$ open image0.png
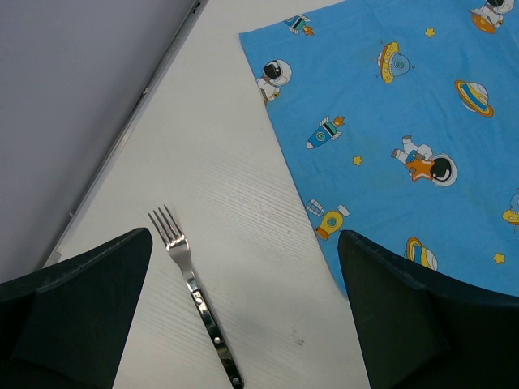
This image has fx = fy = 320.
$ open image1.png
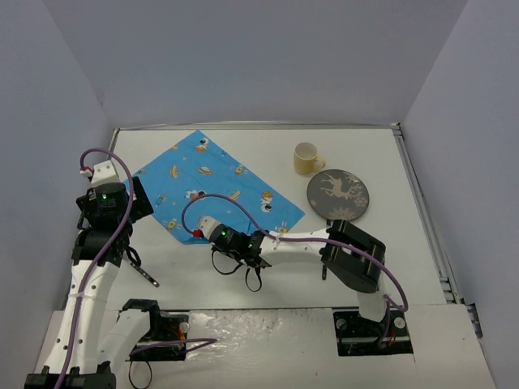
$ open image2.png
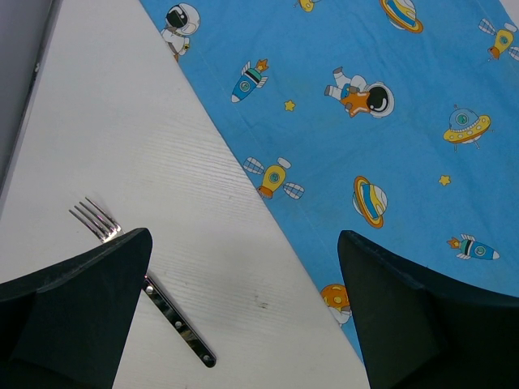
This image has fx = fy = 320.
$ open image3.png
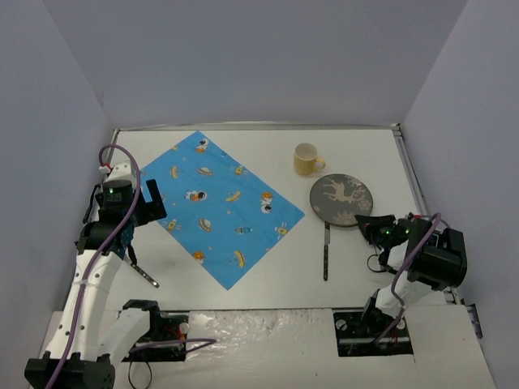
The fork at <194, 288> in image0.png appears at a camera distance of 35.0 cm.
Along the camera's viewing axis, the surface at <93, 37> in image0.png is 31.5 cm out.
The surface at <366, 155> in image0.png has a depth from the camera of 37.2 cm.
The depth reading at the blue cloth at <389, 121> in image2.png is 34.7 cm.
